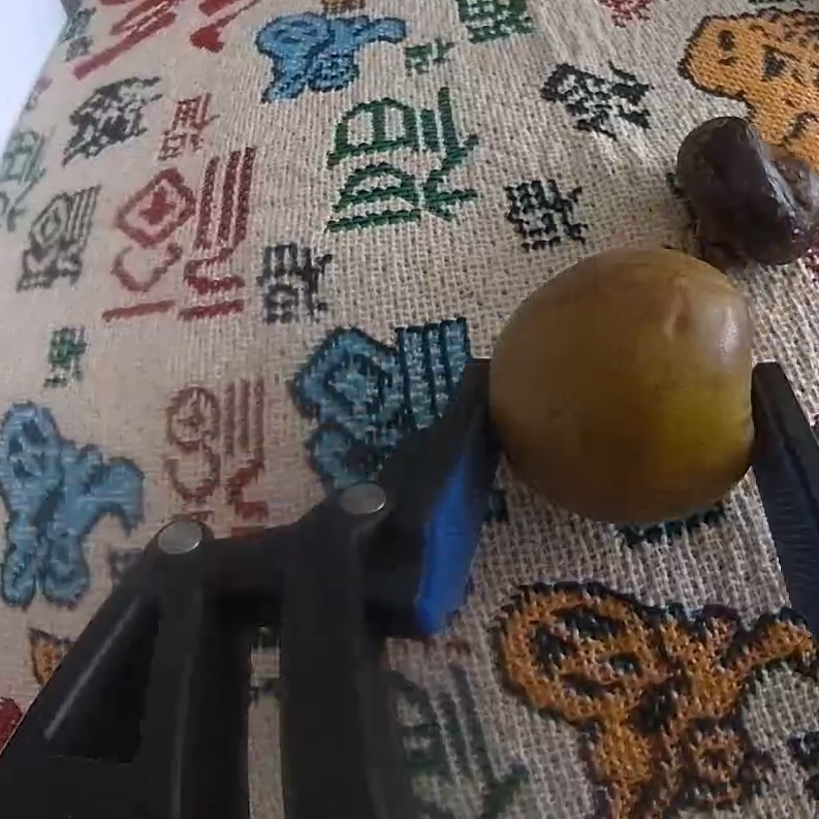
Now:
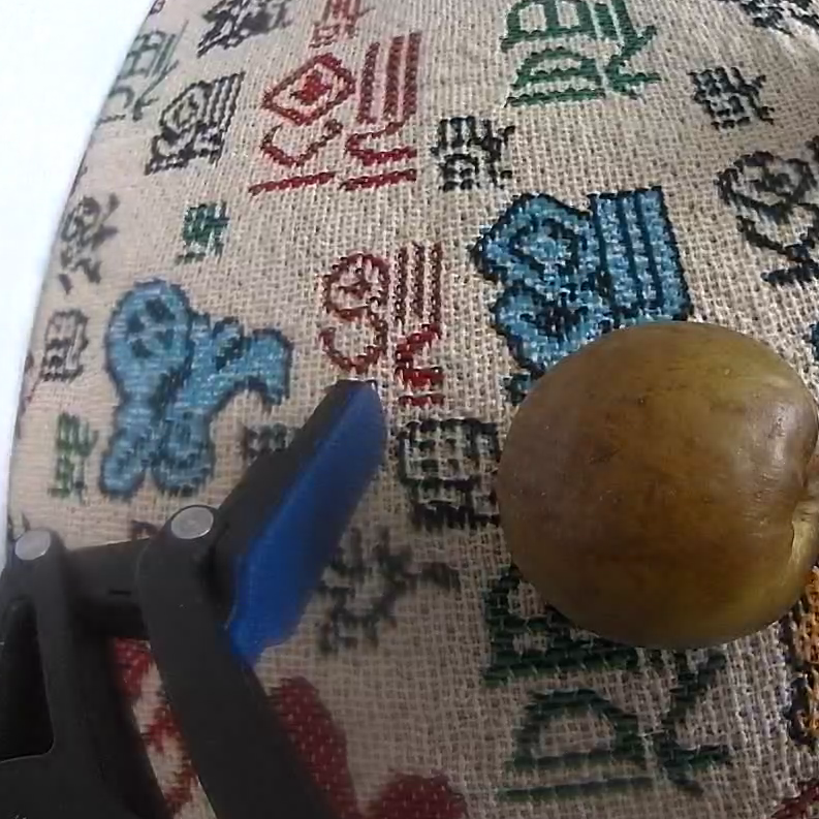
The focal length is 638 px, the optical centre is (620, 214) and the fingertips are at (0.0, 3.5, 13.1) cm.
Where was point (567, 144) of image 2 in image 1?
[379, 273]
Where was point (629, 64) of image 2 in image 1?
[447, 180]
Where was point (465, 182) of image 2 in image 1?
[285, 315]
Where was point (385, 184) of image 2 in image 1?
[217, 315]
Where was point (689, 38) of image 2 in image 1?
[509, 148]
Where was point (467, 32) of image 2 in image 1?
[298, 147]
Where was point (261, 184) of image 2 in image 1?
[113, 310]
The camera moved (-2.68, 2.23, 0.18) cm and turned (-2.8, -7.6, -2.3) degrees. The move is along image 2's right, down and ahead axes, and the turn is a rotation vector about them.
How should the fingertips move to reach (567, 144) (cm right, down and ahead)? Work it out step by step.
Same point in image 1: (379, 273)
Lens distortion: too large to triangulate
Depth ~ 15.4 cm
Right of the camera = (x - centre x) * depth / focal length = (567 - 620) * 15.4 / 638 = -1.3 cm
Down from the camera = (y - centre y) * depth / focal length = (144 - 214) * 15.4 / 638 = -1.7 cm
From the fingertips = (right, down, depth) - fingertips = (-1.3, -1.7, 15.4) - (0.0, 3.5, 13.1) = (-1.3, -5.2, 2.3) cm
Between the fingers? no
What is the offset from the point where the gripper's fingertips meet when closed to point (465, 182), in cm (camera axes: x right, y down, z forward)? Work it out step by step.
Same point in image 1: (285, 315)
Lens distortion: too large to triangulate
Depth ~ 14.9 cm
Right of the camera = (x - centre x) * depth / focal length = (465 - 620) * 14.9 / 638 = -3.6 cm
Down from the camera = (y - centre y) * depth / focal length = (182 - 214) * 14.9 / 638 = -0.7 cm
From the fingertips = (right, down, depth) - fingertips = (-3.6, -0.7, 14.9) - (0.0, 3.5, 13.1) = (-3.6, -4.2, 1.8) cm
Between the fingers? no
